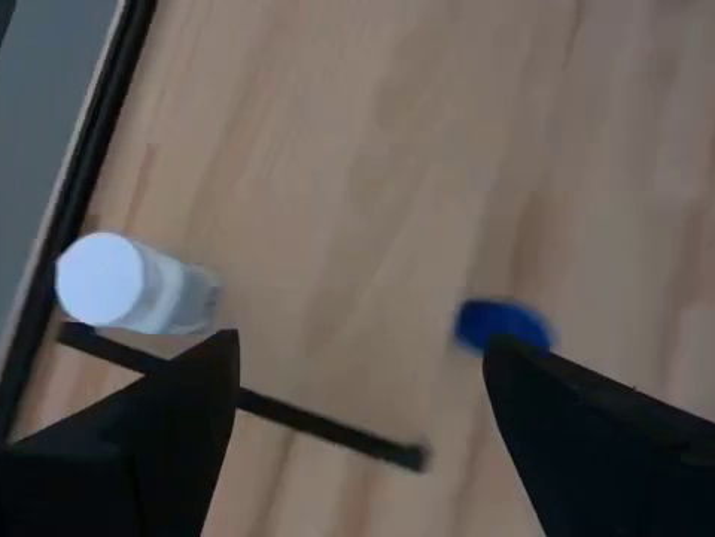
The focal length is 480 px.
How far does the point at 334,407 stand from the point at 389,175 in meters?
0.133

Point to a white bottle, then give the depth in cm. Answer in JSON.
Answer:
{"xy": [122, 285], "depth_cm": 19.3}

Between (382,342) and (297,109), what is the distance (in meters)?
0.145

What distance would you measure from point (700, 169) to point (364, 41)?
0.320 metres

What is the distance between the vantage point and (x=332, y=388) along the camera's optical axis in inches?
10.31

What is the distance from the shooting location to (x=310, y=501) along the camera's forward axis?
15.51 inches

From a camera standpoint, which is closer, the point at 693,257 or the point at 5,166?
the point at 693,257

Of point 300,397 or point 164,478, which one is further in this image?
point 300,397

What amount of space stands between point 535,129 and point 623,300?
6.43 inches

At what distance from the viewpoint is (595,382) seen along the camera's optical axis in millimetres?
82

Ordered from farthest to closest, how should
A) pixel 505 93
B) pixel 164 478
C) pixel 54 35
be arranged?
pixel 54 35 > pixel 505 93 > pixel 164 478

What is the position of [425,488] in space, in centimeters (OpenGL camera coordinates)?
(5.5, -17.9, -39.4)

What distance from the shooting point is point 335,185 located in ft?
0.914

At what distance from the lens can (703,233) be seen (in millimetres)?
417

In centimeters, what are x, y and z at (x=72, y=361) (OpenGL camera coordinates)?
(-25.7, -8.4, -41.5)

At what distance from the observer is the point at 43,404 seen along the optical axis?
0.410 m

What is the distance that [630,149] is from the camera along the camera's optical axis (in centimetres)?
42.9

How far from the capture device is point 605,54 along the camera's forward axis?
0.442 m
